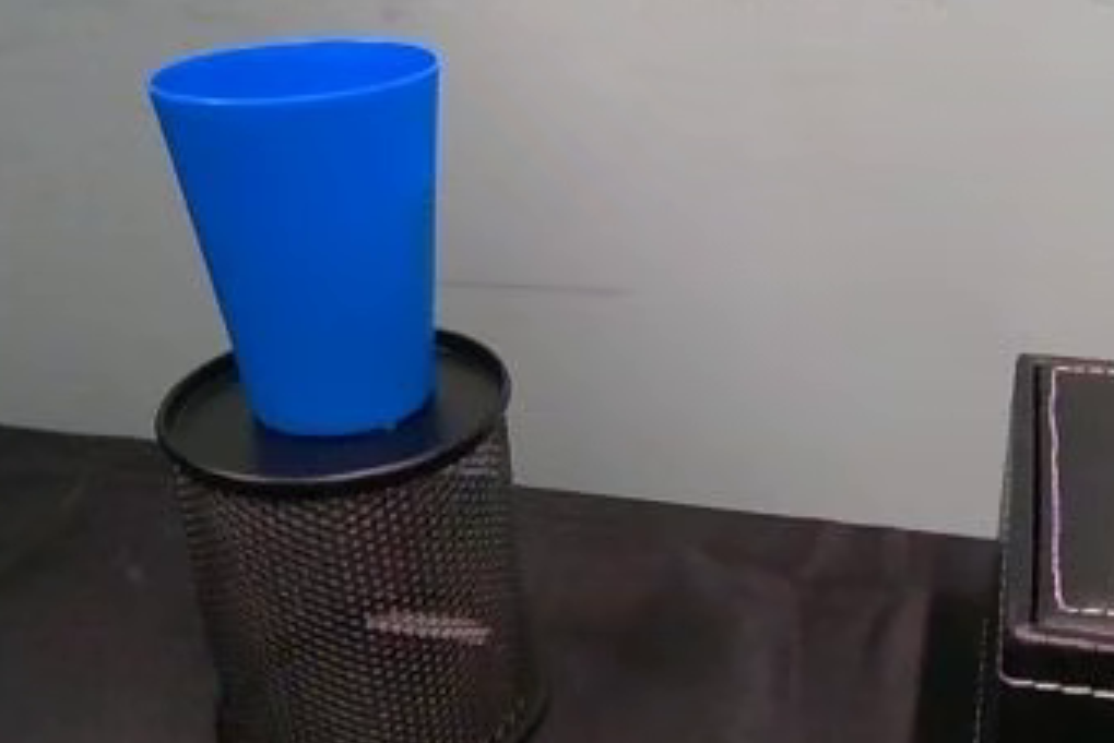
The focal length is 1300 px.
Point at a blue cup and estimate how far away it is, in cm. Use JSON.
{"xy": [303, 139], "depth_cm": 26.1}
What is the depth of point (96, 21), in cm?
75.0
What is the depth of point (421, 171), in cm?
28.2
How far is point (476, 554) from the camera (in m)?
0.308
